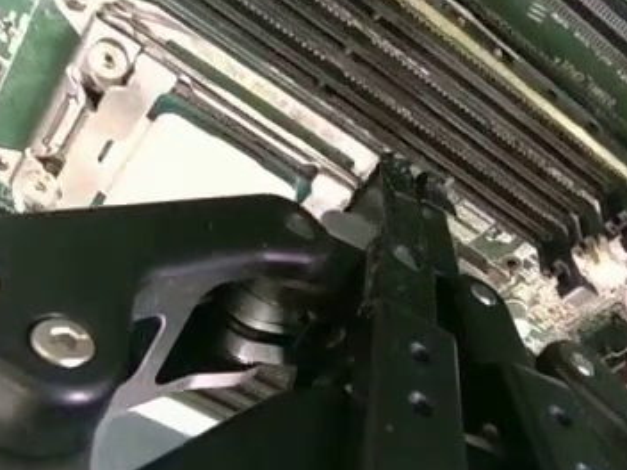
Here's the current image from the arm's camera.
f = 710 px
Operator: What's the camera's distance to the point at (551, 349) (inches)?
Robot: Maybe 4.6 inches.
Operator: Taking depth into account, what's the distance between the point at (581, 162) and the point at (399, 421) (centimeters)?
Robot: About 10.6 centimeters, straight-line.
